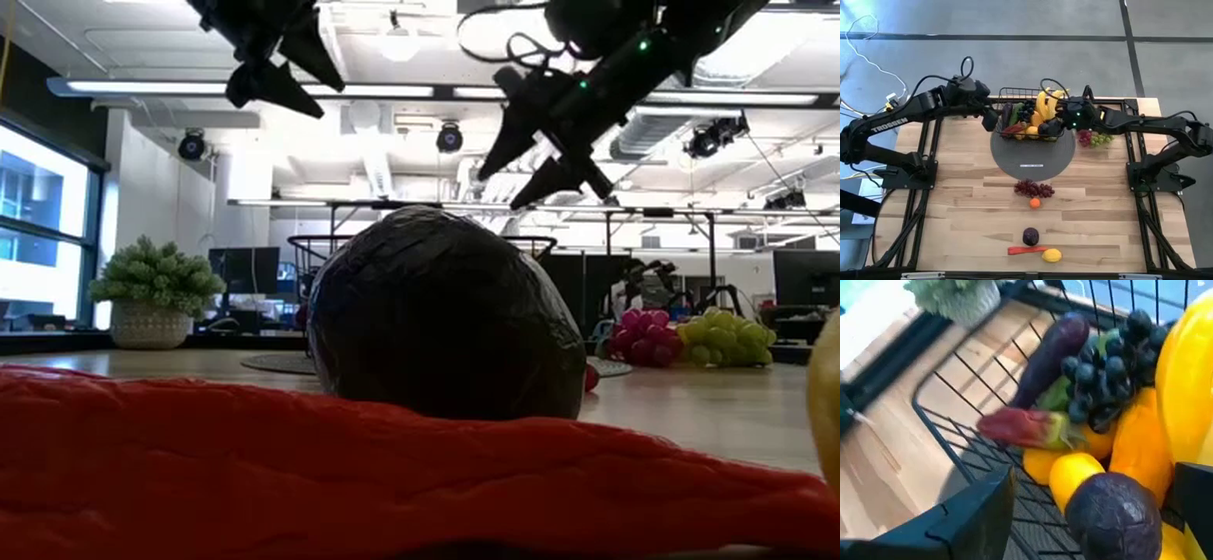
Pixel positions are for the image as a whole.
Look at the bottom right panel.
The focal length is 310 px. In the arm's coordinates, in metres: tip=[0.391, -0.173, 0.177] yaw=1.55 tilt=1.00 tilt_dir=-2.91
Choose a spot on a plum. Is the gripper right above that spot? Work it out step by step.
Plum: pixel (1115, 522)
Spot straight below the gripper: (1135, 526)
Error right in the image ≈ -0.010 m
Error up in the image ≈ 0.002 m
Image right, in the arm's axes = (cos(yaw), sin(yaw)) = (cos(1.55), sin(1.55)) = (0.021, 1.000)
Image up, in the arm's axes = (-sin(yaw), cos(yaw)) = (-1.000, 0.021)
Move = error right × image right + error up × image up = -0.010 × (0.021, 1.000) + 0.002 × (-1.000, 0.021) = (-0.002, -0.010) m
New position = tip + move = (0.391, -0.173) + (-0.002, -0.010) = (0.389, -0.183) m
Distance to move = √((-0.002)² + (-0.010)²) = 0.010 m
Lined up (within 0.02 m)? 0.010 < 0.02, so yes
